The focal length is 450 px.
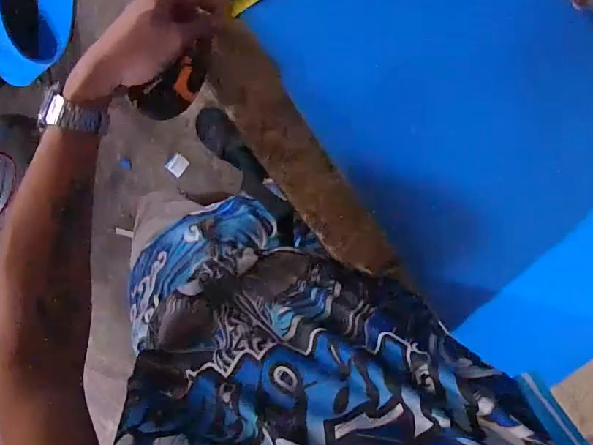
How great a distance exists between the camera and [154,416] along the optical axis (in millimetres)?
253

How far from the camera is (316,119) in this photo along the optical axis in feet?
1.271

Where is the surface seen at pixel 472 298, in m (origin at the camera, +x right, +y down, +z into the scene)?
(0.184, 0.083, 0.445)

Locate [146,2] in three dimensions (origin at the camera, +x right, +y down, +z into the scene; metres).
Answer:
(-0.124, -0.161, 0.302)

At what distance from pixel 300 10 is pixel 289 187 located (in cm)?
16.6

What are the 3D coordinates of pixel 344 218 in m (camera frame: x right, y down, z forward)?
(0.047, -0.004, 0.431)

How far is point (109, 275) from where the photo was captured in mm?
1501

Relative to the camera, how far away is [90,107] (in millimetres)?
287

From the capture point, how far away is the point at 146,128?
1.290m

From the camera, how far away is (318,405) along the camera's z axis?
0.248m

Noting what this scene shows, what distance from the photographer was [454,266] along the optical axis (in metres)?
0.435

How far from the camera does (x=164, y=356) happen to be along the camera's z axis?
339 mm

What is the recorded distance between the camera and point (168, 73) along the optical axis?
320 millimetres
